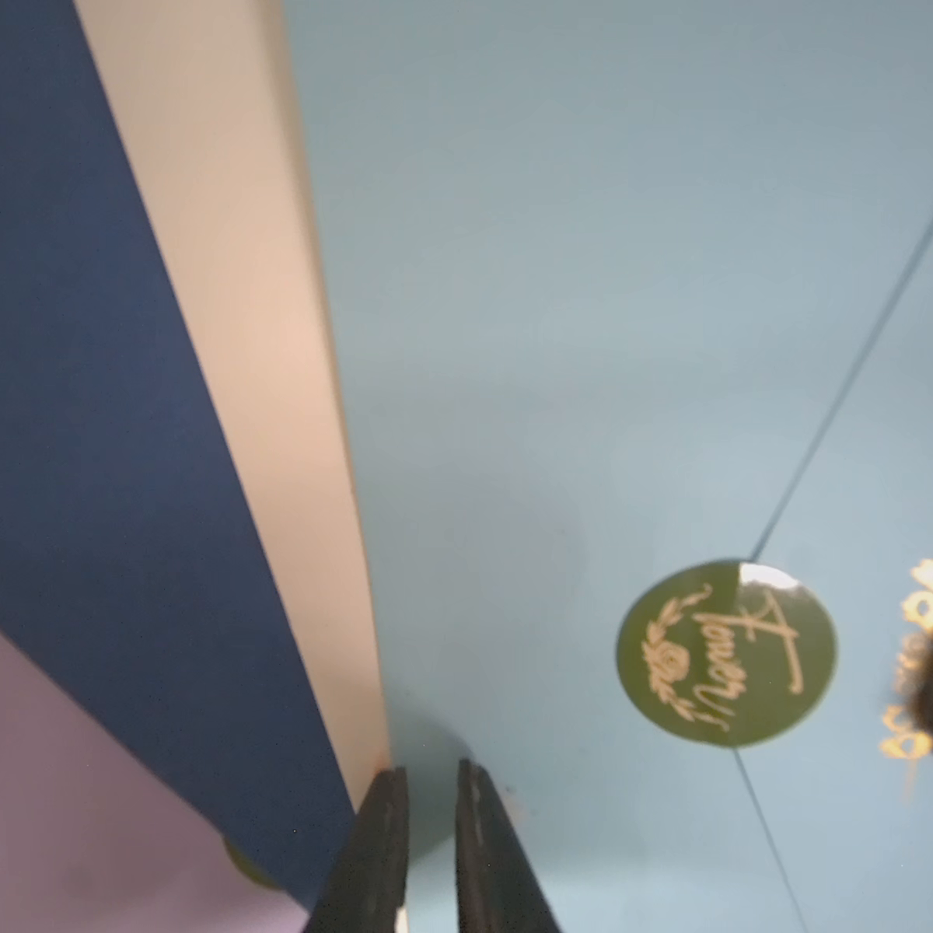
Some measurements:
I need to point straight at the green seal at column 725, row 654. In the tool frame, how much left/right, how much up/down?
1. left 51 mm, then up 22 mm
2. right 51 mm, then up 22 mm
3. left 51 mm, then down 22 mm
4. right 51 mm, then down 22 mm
2
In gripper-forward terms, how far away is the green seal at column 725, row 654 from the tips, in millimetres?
7 mm
